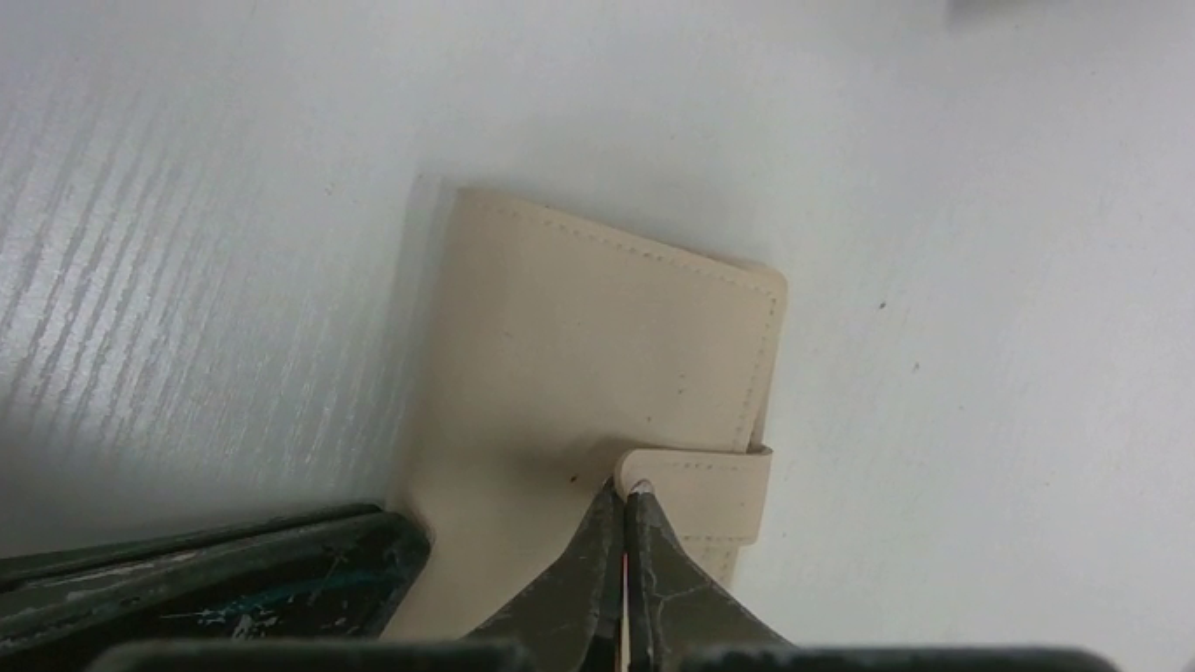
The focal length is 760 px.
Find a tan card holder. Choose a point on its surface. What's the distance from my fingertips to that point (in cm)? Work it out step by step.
Where the fingertips would meet: pixel (624, 506), depth ≈ 15.0 cm
Tan card holder: pixel (601, 332), depth ≈ 15.0 cm
Forward = object depth − fingertip depth = 15.0 − 15.0 = 0.0 cm
Right of the fingertips ≈ -0.4 cm
Down from the fingertips ≈ -3.4 cm
Distance = √(forward² + right² + down²) = √(0.0² + (-0.4)² + (-3.4)²) = 3.4 cm
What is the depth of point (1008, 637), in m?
0.234
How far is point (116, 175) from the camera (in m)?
0.129
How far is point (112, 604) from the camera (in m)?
0.101
